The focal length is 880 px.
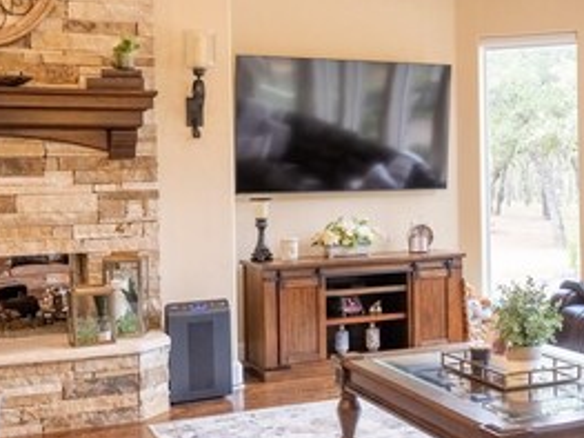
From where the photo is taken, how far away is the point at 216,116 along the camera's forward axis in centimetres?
567

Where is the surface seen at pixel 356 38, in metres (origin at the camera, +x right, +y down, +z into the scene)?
(0.50, -1.38, 6.73)

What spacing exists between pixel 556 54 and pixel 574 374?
154 inches

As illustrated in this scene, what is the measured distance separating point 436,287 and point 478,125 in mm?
1435

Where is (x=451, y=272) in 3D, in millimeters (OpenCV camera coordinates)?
(1175, 392, 6408)

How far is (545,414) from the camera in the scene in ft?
9.53

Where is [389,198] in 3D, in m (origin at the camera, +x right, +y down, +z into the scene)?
(0.77, -0.16, 6.88)

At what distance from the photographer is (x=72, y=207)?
5.37 meters

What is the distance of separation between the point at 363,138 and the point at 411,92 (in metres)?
0.55

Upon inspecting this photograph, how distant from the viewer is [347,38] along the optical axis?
6710mm

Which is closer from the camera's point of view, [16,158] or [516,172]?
[16,158]

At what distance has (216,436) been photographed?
4.63m

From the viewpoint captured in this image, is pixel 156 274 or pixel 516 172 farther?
pixel 516 172

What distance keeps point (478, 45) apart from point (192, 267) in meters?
2.94

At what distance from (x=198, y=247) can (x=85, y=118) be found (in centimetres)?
106

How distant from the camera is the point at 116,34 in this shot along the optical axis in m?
5.43

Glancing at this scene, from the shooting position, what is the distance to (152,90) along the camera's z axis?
5.48m

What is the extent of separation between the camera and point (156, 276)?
18.2ft

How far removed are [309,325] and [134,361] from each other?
1387mm

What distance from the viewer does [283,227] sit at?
6.61m
